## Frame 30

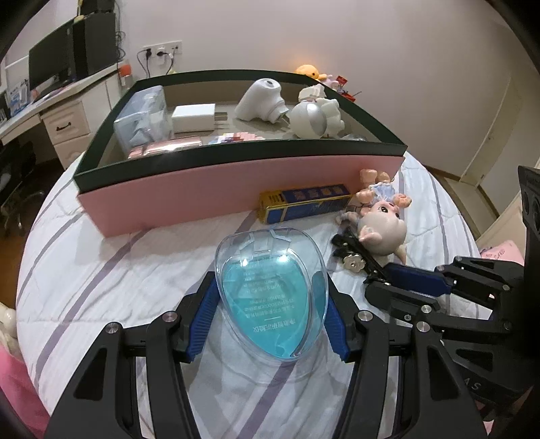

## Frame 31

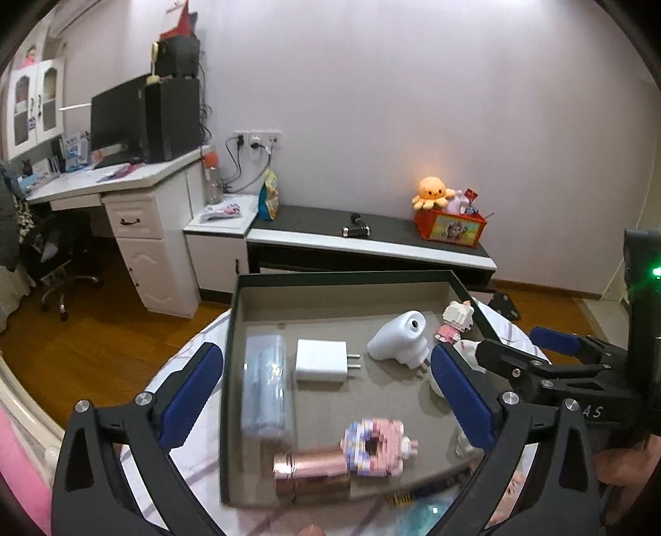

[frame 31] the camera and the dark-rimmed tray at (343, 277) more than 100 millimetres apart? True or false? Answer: True.
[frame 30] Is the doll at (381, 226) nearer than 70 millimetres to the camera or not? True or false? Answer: False.
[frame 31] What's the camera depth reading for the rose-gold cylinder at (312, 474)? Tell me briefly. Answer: 132 millimetres, roughly.
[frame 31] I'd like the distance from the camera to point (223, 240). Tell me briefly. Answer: Point (223, 240) sits about 1013 millimetres away.
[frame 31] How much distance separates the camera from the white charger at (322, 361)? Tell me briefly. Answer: Around 233 millimetres.
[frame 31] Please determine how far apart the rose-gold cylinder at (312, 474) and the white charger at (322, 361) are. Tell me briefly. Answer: The distance is about 114 millimetres.
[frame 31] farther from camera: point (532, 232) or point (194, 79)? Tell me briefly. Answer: Point (532, 232) lies farther out.
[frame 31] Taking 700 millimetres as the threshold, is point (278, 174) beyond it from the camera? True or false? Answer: True.
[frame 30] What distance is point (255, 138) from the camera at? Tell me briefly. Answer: 169 millimetres.
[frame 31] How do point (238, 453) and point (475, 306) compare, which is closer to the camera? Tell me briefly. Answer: Point (238, 453), I think.
